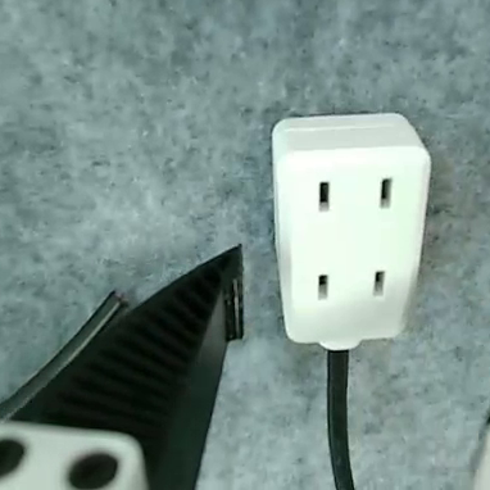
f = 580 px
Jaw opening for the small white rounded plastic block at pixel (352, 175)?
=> 2.9 cm
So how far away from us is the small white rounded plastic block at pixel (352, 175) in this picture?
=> 10.8 cm
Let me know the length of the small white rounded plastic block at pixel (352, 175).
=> 5.1 cm
